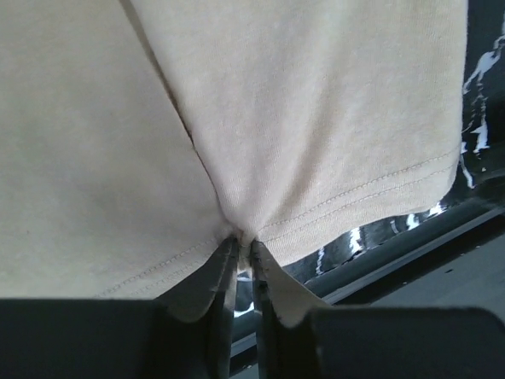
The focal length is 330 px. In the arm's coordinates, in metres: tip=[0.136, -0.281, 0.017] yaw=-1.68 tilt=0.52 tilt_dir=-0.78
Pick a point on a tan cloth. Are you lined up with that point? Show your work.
Tan cloth: pixel (318, 108)
Spot straight below the gripper: (242, 251)
Error right in the image ≈ 0.032 m
Error up in the image ≈ 0.061 m
Image right, in the arm's axes = (cos(yaw), sin(yaw)) = (cos(-1.68), sin(-1.68)) = (-0.109, -0.994)
Image up, in the arm's axes = (-sin(yaw), cos(yaw)) = (0.994, -0.109)
Move = error right × image right + error up × image up = 0.032 × (-0.109, -0.994) + 0.061 × (0.994, -0.109) = (0.057, -0.038) m
Goal = tip + move = (0.136, -0.281) + (0.057, -0.038) = (0.193, -0.319) m
Distance to move = √(0.057² + (-0.038)²) = 0.069 m
Lined up (within 0.02 m)? 0.069 ≥ 0.02, so no
